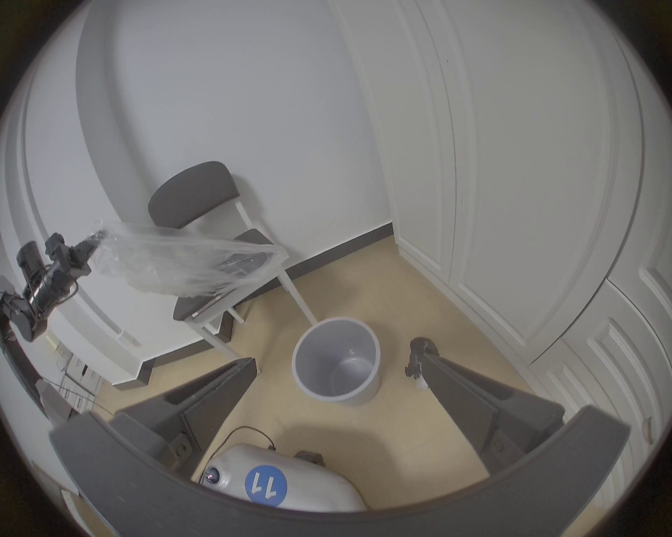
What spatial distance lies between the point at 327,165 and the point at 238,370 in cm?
94.8

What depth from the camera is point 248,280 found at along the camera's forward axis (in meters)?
0.508

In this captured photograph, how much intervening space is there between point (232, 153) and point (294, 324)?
0.856 metres

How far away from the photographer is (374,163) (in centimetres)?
88.9

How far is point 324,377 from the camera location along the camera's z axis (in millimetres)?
547

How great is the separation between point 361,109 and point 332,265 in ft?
2.896

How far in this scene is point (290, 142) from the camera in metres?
0.721

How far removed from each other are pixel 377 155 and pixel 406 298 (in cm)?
75.5

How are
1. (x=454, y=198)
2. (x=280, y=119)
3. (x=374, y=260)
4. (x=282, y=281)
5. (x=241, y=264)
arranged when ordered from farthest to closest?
(x=374, y=260) → (x=280, y=119) → (x=282, y=281) → (x=241, y=264) → (x=454, y=198)

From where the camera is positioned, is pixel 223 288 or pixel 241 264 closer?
pixel 223 288

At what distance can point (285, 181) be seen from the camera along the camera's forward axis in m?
0.814

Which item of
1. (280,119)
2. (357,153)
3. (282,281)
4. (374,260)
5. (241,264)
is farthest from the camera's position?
(374,260)

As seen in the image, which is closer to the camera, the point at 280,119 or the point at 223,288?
the point at 223,288

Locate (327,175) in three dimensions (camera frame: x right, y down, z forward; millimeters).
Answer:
(-39, -475, 861)

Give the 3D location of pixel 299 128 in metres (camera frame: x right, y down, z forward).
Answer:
(-0.167, -0.647, 0.696)

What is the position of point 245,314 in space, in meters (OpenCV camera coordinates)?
(-0.540, 0.274, 1.002)

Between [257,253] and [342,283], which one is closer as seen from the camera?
[257,253]

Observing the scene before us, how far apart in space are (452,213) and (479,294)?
10.65 inches

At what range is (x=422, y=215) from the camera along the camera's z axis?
0.609m

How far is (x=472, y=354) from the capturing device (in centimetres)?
48.9

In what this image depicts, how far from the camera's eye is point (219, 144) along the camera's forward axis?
0.623m

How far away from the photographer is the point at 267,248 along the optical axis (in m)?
0.527

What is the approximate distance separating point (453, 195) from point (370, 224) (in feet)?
2.233
